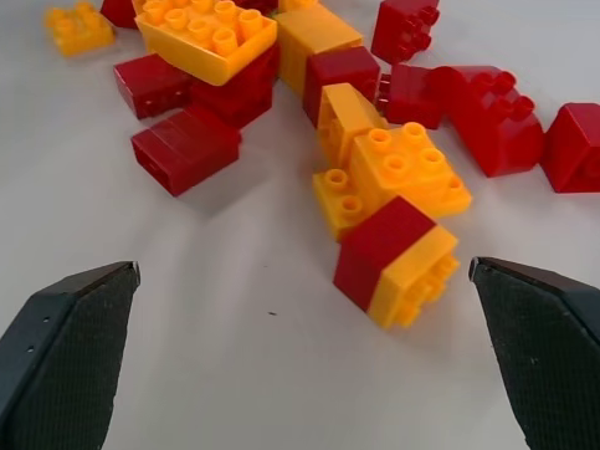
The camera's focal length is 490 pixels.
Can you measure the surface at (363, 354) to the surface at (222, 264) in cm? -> 6.4 cm
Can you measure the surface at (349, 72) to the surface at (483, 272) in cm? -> 14.2 cm
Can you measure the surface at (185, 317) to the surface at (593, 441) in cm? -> 13.8 cm
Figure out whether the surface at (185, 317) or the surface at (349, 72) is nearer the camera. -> the surface at (185, 317)
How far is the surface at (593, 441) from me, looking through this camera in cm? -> 6.5 cm
